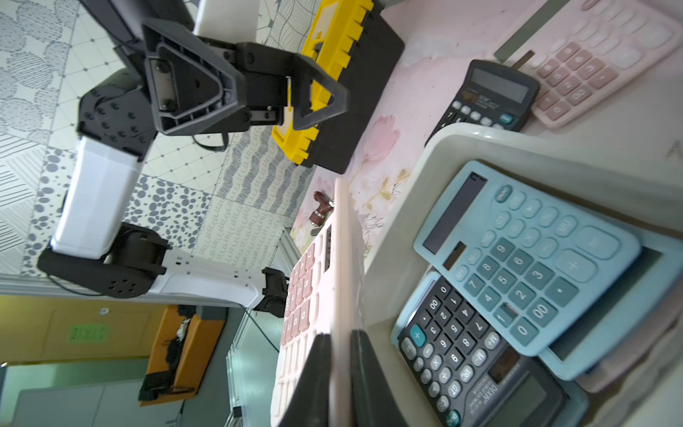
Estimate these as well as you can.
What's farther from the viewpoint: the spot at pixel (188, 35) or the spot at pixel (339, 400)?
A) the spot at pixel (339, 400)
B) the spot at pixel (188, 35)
B) the spot at pixel (188, 35)
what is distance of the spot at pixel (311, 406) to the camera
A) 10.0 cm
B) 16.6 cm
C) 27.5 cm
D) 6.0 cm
D) 6.0 cm
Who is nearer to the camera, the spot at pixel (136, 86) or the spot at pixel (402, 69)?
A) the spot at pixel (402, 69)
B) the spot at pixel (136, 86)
B) the spot at pixel (136, 86)
